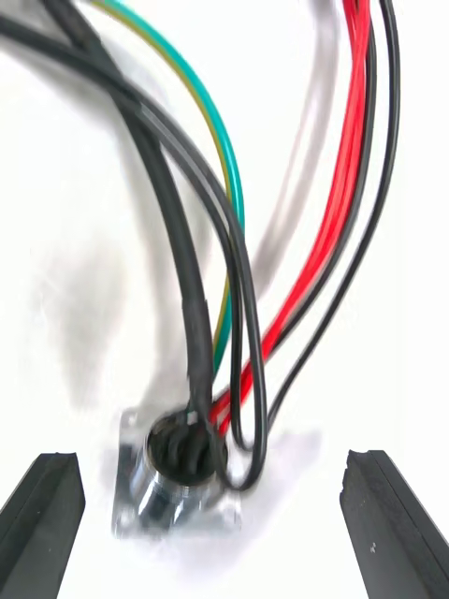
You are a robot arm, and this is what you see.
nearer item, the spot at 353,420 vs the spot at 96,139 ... The spot at 96,139
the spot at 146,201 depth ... 9.3 centimeters
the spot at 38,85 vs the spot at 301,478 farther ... The spot at 301,478
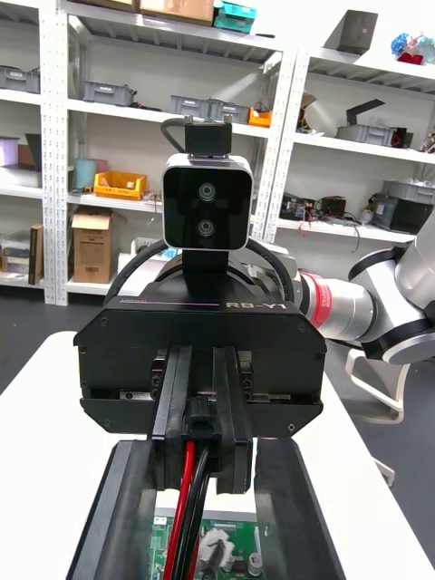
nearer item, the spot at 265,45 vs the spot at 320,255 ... The spot at 265,45
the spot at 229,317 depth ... 16.4 centimeters
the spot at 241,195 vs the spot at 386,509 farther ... The spot at 386,509
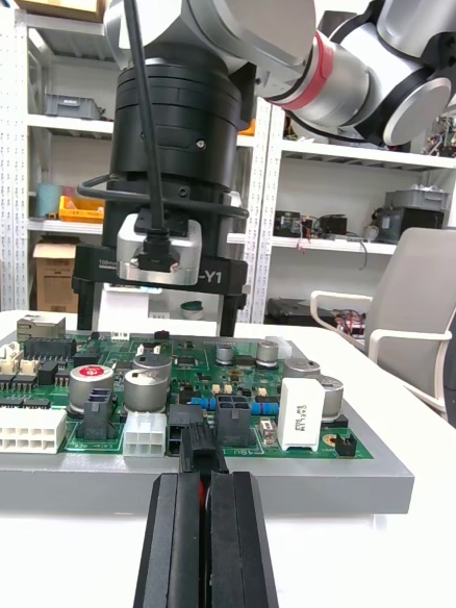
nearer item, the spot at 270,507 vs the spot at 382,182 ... The spot at 270,507
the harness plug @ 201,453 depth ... 11.8 centimeters
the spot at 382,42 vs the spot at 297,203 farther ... The spot at 297,203
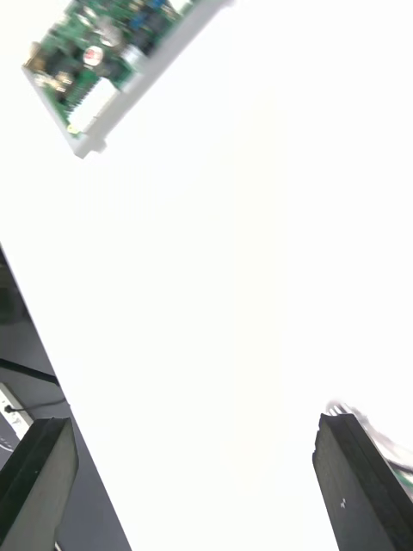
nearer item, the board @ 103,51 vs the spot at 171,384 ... The board @ 103,51
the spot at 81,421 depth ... 44.6 centimeters
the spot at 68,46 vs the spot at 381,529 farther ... The spot at 68,46
